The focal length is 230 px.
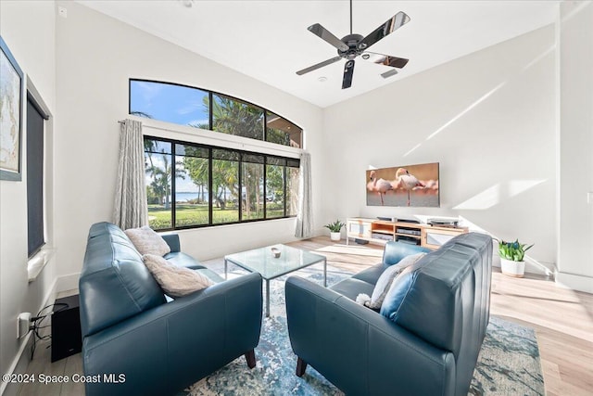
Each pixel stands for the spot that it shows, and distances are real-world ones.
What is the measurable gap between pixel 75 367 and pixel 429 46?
540cm

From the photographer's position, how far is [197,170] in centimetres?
390

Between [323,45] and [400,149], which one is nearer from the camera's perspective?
[323,45]

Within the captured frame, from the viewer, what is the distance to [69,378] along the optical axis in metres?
1.46

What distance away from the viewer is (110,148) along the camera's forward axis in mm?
3000

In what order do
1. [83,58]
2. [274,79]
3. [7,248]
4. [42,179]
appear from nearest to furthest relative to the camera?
[7,248]
[42,179]
[83,58]
[274,79]

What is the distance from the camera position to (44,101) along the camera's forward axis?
2219 millimetres

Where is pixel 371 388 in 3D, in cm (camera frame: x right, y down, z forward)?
(34, 86, 103)

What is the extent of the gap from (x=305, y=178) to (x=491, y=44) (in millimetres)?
3923

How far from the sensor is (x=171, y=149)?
3604 millimetres

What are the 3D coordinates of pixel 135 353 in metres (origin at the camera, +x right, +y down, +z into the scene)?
(-0.72, 0.70, 1.02)

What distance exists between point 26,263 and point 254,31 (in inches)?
138

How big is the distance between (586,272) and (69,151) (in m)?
6.31

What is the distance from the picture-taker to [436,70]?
13.5ft

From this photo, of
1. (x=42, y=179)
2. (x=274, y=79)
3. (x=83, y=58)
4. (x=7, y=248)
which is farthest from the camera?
(x=274, y=79)

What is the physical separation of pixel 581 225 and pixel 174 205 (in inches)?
214

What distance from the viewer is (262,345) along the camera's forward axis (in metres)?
1.78

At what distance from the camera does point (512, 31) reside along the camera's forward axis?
3.26 metres

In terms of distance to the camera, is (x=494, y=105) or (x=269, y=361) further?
(x=494, y=105)

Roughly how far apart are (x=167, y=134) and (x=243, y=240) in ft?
7.45

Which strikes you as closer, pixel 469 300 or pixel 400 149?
pixel 469 300

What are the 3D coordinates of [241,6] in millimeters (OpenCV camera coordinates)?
(-672, -2338, 2758)

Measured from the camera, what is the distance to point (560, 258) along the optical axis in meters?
2.82
